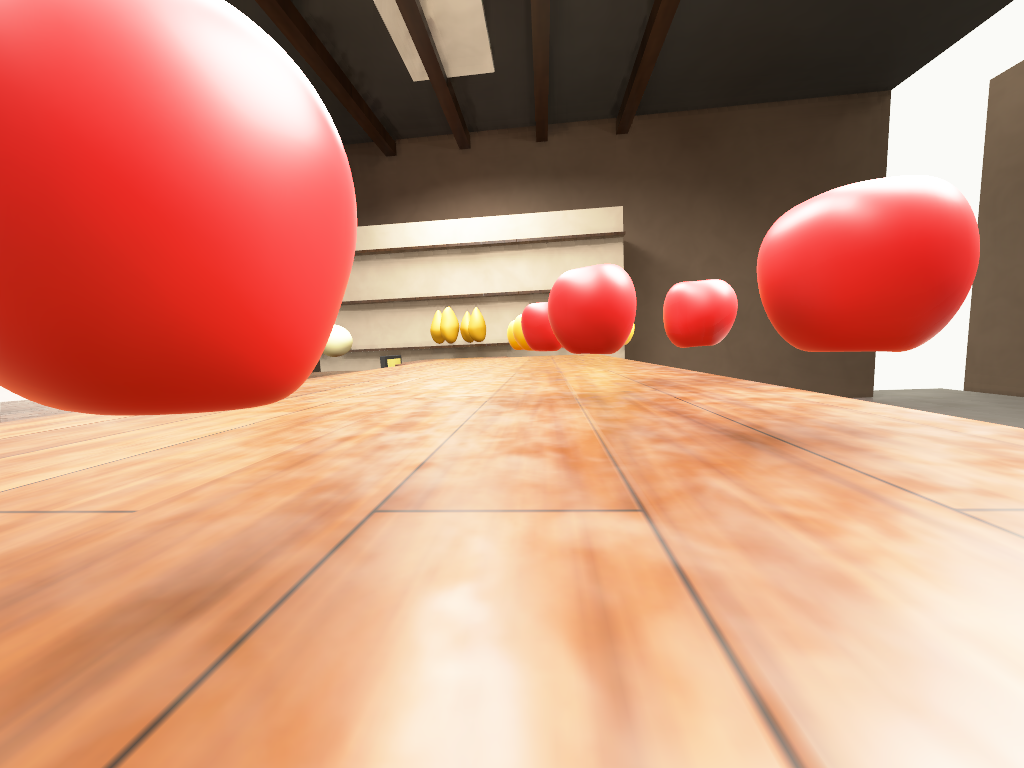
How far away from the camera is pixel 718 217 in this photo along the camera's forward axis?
5022 mm

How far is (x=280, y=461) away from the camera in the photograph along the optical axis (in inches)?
11.49

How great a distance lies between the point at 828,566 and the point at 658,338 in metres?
5.560

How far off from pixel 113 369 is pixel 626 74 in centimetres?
563.0

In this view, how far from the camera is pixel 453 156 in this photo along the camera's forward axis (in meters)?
5.245

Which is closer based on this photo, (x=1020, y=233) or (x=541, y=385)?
(x=541, y=385)

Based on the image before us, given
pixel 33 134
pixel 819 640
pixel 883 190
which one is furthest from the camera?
pixel 883 190

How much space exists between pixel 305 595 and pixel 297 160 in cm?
14.2

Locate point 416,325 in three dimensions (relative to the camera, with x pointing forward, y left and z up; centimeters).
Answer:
(459.3, 120.8, 74.0)

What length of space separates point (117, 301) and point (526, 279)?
14.801 ft

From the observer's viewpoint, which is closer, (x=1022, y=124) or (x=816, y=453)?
(x=816, y=453)

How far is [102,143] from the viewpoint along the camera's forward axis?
0.078 metres

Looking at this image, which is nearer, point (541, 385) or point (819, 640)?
point (819, 640)

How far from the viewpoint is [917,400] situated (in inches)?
186.21

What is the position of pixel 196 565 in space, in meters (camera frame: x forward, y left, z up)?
(0.149, 0.130, -0.075)

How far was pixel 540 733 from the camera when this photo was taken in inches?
3.10

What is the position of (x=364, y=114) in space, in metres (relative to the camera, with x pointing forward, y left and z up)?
(4.364, 1.773, 3.239)

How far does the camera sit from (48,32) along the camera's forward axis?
0.238 feet

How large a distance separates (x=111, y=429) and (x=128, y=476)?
0.303 m

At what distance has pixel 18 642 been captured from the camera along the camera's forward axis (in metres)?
0.112

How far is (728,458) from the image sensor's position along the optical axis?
0.825ft

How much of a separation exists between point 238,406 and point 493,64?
198.51 inches

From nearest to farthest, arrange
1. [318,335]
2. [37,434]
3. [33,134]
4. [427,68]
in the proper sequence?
[33,134], [318,335], [37,434], [427,68]
